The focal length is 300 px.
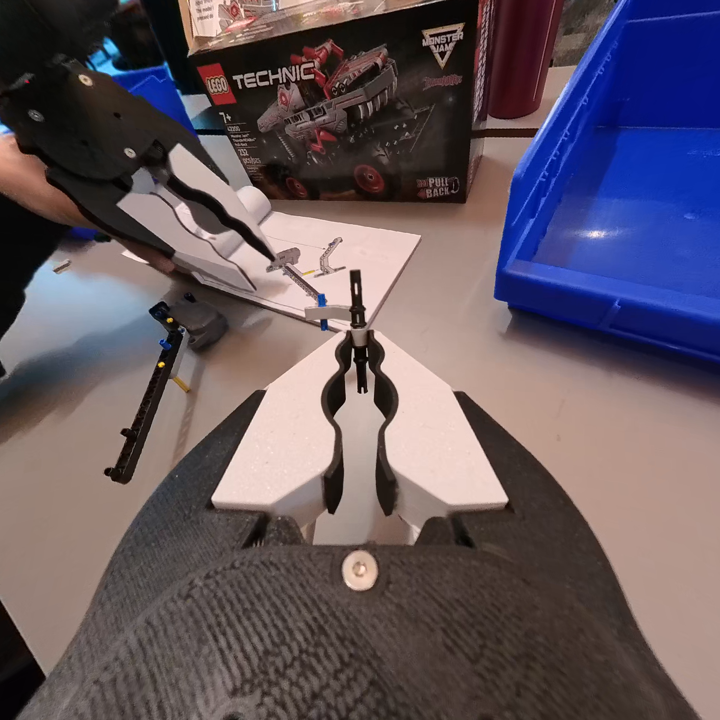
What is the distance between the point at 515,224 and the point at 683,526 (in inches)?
6.85

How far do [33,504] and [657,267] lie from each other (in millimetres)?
500

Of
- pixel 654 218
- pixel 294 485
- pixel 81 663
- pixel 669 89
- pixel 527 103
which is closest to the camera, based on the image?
pixel 81 663

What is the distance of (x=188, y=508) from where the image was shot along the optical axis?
0.06 m

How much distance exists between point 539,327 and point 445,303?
2.75 inches

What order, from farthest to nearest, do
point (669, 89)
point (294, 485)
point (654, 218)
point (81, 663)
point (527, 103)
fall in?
point (527, 103)
point (669, 89)
point (654, 218)
point (294, 485)
point (81, 663)

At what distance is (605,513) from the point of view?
0.512 ft

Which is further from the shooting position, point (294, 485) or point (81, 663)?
point (294, 485)

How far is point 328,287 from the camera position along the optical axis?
0.931 feet

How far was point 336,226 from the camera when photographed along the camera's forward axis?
329mm

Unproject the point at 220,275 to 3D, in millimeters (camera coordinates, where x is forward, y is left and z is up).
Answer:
(242, 112, 68)

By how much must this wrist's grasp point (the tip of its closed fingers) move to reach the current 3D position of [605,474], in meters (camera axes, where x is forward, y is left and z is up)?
(0.012, -0.134, -0.077)

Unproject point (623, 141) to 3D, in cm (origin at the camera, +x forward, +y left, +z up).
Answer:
(29.8, -25.9, 21.6)

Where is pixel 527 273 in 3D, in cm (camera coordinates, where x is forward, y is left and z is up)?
(18.0, -10.0, 5.1)

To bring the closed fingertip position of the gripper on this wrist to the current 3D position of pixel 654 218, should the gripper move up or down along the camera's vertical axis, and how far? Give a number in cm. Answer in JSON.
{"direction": "up", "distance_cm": 9.9}

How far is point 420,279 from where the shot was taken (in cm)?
26.6

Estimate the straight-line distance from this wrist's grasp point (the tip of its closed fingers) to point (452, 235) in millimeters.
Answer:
190

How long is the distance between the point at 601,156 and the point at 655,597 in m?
0.36

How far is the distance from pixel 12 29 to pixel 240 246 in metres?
0.22

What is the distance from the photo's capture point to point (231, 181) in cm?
44.4

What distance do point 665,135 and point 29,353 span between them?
69.0 centimetres

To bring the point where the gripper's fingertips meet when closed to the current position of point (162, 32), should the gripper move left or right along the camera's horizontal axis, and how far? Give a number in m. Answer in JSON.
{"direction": "left", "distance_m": 0.356}

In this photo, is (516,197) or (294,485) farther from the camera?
(516,197)

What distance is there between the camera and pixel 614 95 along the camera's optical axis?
0.29 metres

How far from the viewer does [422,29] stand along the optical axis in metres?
0.21

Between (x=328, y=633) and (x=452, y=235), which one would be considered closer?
(x=328, y=633)

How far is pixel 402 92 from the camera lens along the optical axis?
0.803 feet
